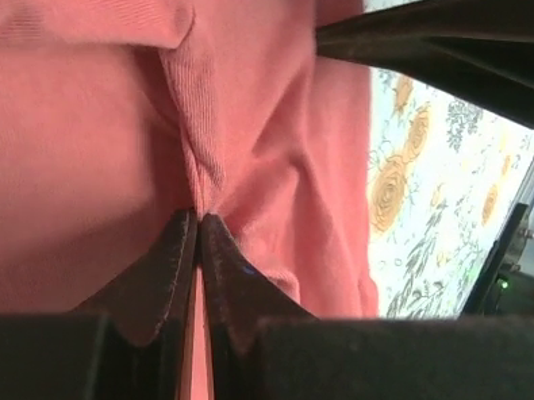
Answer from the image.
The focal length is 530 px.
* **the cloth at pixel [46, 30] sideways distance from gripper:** 30 millimetres left
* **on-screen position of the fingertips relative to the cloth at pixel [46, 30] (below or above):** below
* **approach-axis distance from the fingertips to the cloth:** 5 millimetres
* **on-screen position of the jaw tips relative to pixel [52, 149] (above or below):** below
